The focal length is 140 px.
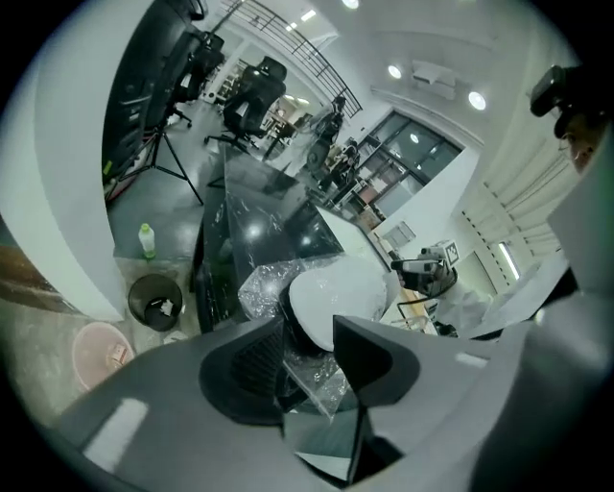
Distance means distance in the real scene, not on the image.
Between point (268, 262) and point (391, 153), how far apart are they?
21.431 ft

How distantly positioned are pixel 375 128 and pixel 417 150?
2.172 meters

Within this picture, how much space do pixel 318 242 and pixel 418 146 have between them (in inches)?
258.19

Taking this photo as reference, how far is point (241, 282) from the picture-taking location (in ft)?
0.434

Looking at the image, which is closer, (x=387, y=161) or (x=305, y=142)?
(x=305, y=142)

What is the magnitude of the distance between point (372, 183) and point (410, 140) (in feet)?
7.591

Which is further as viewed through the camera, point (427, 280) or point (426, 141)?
point (426, 141)

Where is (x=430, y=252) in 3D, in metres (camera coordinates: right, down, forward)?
(0.352, 0.021, 0.339)

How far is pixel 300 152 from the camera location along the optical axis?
1.857 meters

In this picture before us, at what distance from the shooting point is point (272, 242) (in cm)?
19.9

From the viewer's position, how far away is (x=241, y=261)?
0.145 metres

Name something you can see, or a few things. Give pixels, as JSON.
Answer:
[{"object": "footwear", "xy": [341, 294]}]

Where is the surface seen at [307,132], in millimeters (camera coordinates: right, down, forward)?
(12, -1582, 1729)

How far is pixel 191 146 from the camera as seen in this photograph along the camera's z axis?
1125 mm

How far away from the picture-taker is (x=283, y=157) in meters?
2.008

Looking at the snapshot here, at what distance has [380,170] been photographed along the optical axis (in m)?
4.872

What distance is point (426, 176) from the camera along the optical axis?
12.476 ft

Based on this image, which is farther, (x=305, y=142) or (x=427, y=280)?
(x=305, y=142)
